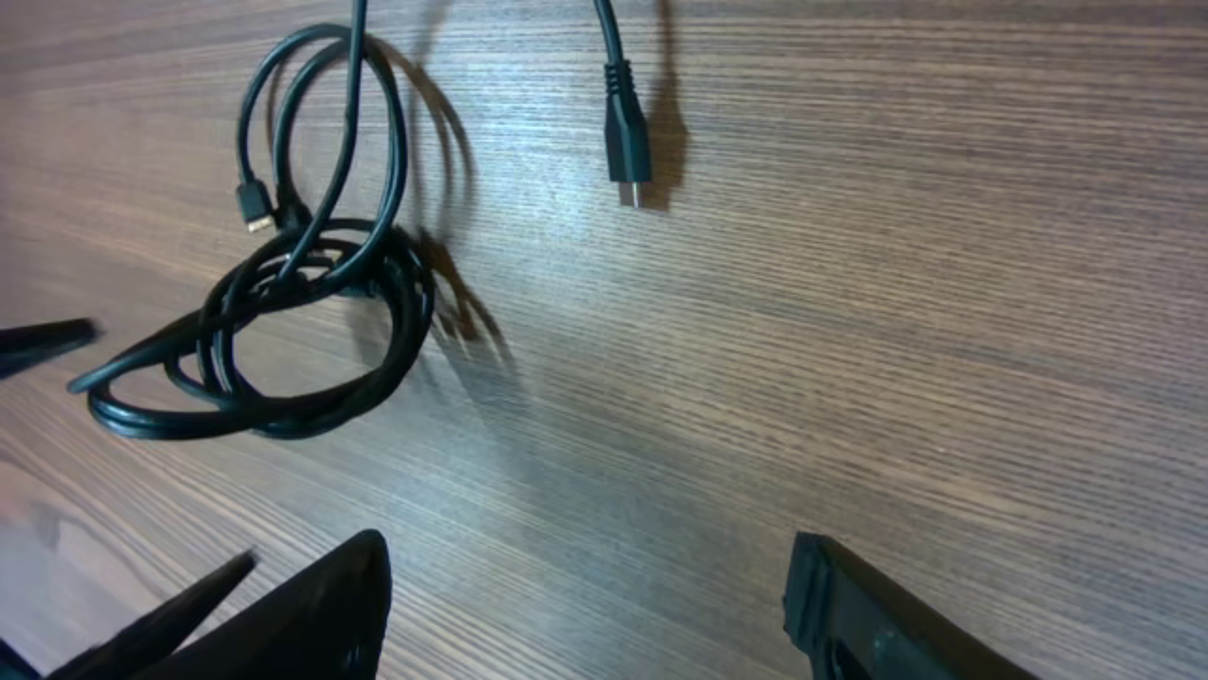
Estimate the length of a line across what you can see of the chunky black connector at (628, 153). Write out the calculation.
True size ≈ 5.2 cm
Edge pixels: (617, 63), (636, 206)
Size in the image = √((636 - 617)² + (206 - 63)²) = 144 px
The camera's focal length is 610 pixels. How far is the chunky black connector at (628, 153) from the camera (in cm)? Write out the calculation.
Distance from the camera = focal length × true size / size in the image = 610 × 5.2 / 144 = 22.0 cm
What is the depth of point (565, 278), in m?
0.258
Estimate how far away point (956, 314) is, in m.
0.194
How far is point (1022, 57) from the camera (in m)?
0.179
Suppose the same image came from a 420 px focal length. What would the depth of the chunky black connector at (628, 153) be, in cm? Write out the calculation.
Distance from the camera = focal length × true size / size in the image = 420 × 5.2 / 144 = 15.2 cm
